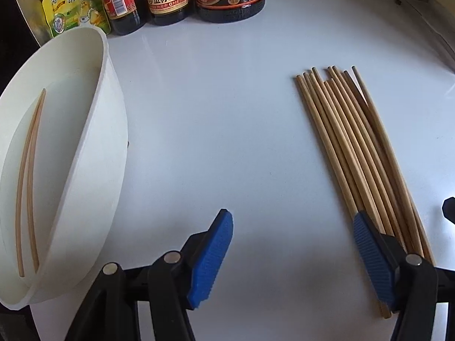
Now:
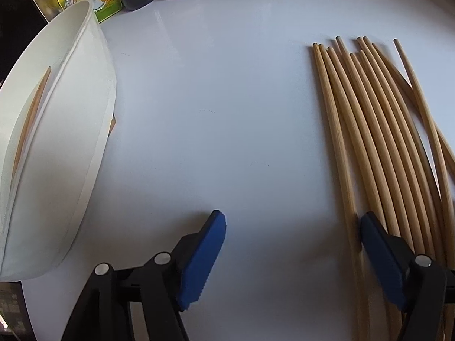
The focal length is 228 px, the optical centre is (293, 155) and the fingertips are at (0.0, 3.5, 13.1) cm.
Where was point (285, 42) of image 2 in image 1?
[271, 73]
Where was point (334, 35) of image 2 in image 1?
[310, 66]
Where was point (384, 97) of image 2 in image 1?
[352, 117]
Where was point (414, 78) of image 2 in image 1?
[369, 98]
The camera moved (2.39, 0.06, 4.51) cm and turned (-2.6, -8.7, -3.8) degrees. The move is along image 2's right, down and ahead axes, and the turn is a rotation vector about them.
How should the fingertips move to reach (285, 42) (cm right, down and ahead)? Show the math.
In image 1: (271, 73)
Lens distortion: noticeable, but triangulation still works here
Corrected for the turn = (271, 73) rotated by (2.6, 8.7, 3.8) degrees = (312, 61)
Shift in x = 312 - 285 = 27 px
Pixels from centre = 312 - 293 = 19 px
Depth = (focal length * move right - pixels from centre * move ahead) / shift = (228 * 2.39 - 19 * 4.51) / 27 = (544.92 - 85.69) / 27 = 459.23 / 27 = 17.0 cm
Right of the camera: about -0.7 cm
Down from the camera: about -9.2 cm
From the fingertips = (right, down, depth) - fingertips = (-0.7, -9.2, 17.0) - (0.0, 3.5, 13.1) = (-0.7, -12.7, 3.9) cm
Would the fingertips close on that exact spot? no
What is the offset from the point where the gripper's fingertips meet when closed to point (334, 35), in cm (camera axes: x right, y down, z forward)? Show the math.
In image 1: (310, 66)
Lens distortion: too large to triangulate
Depth: about 17.7 cm
Right of the camera: about 3.6 cm
Down from the camera: about -10.4 cm
From the fingertips = (right, down, depth) - fingertips = (3.6, -10.4, 17.7) - (0.0, 3.5, 13.1) = (3.6, -13.9, 4.6) cm
Would the fingertips close on that exact spot? no
